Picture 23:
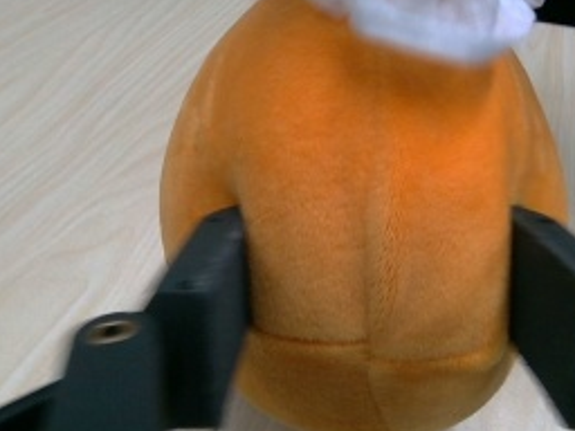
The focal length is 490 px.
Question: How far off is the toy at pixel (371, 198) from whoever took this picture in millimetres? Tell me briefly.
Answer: The camera is 79 mm from the toy at pixel (371, 198).

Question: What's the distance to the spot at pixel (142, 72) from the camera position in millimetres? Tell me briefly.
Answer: 321 mm.

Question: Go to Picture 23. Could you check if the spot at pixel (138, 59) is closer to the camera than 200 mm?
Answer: No.

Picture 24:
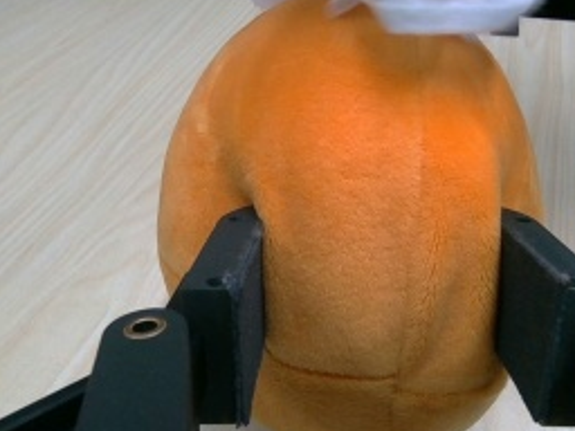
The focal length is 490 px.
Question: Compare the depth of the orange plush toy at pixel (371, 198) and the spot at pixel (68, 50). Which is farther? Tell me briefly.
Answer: The spot at pixel (68, 50) is the more distant one.

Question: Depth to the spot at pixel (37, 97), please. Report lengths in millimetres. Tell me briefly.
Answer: It's roughly 349 mm from the lens.

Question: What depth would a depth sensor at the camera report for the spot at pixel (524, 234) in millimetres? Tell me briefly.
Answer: 84 mm, roughly.

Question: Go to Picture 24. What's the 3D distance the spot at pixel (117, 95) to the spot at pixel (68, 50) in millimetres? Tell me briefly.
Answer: Just about 97 mm.

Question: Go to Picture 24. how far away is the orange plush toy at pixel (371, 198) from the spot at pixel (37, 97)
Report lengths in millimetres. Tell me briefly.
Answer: That's roughly 334 mm.

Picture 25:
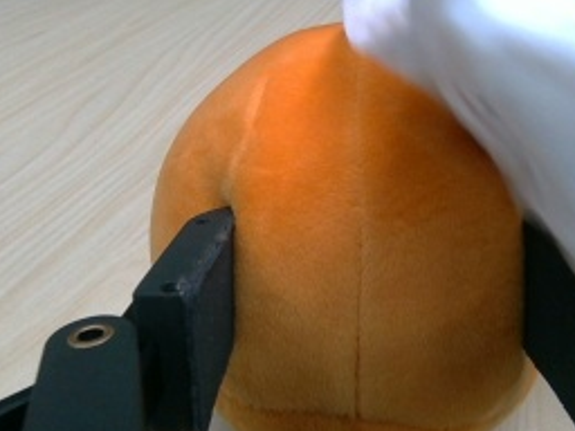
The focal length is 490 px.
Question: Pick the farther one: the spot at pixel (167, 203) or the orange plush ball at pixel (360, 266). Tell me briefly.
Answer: The spot at pixel (167, 203) sits farther back.

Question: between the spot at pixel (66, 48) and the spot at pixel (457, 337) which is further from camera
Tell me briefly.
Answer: The spot at pixel (66, 48) lies farther out.

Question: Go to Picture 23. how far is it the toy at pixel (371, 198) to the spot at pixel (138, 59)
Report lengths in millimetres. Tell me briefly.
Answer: Somewhere around 297 mm.

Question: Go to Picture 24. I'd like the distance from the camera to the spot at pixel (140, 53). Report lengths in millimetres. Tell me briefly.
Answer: 386 mm, roughly.

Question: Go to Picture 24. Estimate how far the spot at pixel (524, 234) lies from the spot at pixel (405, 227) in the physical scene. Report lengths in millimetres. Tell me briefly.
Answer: roughly 23 mm

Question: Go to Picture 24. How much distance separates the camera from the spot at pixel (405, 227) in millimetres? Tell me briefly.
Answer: Looks like 82 mm.

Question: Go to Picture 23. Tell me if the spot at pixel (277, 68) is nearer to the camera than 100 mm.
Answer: Yes.

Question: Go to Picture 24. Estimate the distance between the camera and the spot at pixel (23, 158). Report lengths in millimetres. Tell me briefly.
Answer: Estimated at 299 mm.

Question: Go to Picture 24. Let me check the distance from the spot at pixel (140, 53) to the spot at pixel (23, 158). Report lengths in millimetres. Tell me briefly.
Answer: Roughly 133 mm.

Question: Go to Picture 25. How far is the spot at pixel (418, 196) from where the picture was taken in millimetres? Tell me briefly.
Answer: Estimated at 82 mm.

